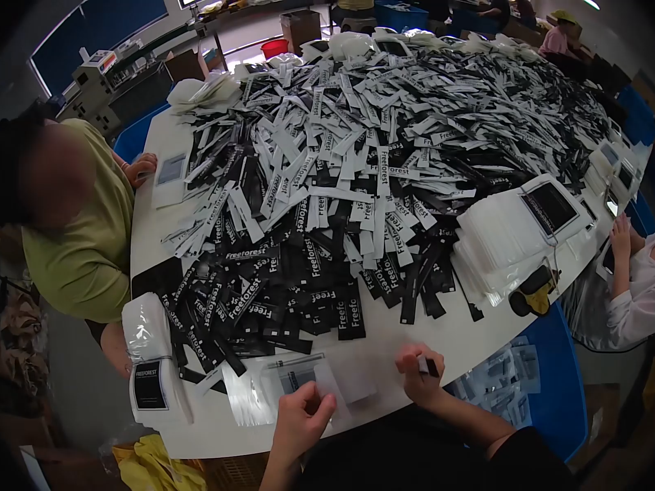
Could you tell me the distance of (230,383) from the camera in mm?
366

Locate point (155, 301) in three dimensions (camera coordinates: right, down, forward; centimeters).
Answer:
(-35.3, 11.4, 41.5)

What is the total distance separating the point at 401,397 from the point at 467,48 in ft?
5.024

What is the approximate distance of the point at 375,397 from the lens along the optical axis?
344 millimetres

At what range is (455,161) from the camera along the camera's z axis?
0.448 meters

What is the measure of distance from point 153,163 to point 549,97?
165.7 cm

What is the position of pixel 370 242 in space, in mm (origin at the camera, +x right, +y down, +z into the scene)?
(74, -5, 433)

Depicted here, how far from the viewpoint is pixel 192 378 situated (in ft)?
1.213

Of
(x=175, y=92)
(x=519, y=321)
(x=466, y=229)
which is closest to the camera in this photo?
(x=466, y=229)

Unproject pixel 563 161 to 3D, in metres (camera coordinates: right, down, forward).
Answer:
(0.777, -0.278, 0.514)

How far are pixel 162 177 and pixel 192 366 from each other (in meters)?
0.504

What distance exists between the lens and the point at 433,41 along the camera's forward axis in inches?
29.76

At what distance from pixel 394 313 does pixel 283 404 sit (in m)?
0.239

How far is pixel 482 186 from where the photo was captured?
1.362 ft

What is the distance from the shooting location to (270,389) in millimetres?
362

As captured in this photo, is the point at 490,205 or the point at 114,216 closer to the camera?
the point at 490,205

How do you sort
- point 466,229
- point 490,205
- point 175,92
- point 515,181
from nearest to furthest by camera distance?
1. point 490,205
2. point 466,229
3. point 515,181
4. point 175,92

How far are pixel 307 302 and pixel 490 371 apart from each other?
71.6cm

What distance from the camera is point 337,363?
376 millimetres

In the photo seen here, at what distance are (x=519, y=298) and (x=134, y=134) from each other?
2.123 metres

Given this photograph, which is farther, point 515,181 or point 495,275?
point 515,181

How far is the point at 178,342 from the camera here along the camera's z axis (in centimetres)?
41.2

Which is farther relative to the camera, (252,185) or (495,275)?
(252,185)
